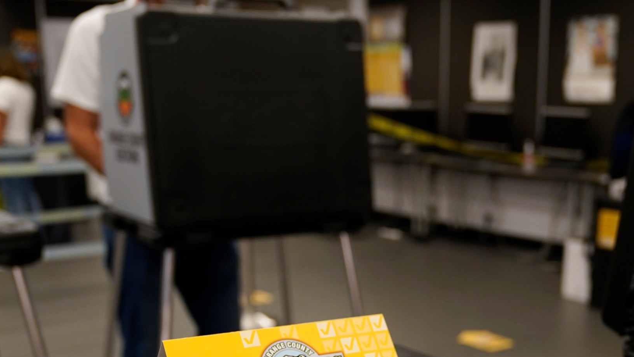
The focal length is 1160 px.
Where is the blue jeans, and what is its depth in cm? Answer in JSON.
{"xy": [195, 290], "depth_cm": 309.1}
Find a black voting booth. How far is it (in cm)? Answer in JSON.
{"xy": [232, 135], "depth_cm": 248.8}
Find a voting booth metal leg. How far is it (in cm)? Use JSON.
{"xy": [113, 314], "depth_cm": 294.3}
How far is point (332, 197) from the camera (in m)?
2.631
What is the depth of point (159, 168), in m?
2.434
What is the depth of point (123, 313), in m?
3.036
